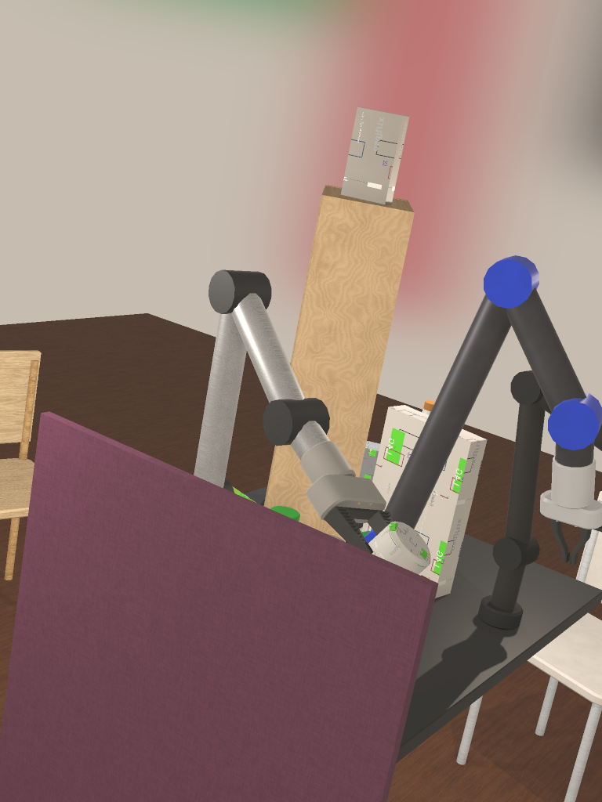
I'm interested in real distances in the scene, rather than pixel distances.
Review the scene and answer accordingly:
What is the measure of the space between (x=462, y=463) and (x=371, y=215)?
1.639ft

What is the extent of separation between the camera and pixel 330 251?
2.088 m

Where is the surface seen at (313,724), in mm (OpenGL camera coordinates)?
(18, -487, -1645)

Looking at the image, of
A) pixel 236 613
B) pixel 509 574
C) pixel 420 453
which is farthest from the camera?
pixel 509 574

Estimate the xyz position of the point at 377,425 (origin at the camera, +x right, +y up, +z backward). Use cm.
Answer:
(46.8, -15.1, -668.6)

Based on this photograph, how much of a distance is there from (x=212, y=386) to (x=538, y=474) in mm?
4664

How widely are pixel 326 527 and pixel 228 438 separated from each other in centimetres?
37.1

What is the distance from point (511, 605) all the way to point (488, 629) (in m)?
0.063

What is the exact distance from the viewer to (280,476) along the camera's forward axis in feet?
7.255

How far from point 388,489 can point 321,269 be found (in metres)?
0.464

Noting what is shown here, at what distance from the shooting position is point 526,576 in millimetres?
2329

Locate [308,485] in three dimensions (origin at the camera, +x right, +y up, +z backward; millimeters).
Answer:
(15, -171, -2213)

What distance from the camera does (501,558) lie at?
204.0cm

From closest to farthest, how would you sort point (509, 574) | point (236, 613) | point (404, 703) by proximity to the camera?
point (404, 703)
point (236, 613)
point (509, 574)

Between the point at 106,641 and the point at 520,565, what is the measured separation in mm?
761

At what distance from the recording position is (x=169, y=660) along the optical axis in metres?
1.800

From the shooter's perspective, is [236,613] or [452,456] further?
[452,456]

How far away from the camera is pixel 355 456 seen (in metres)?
2.193

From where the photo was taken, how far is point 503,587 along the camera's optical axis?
80.86 inches

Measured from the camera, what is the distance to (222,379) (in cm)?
193.6

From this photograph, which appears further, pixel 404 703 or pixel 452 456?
pixel 452 456

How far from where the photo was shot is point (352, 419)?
2172mm
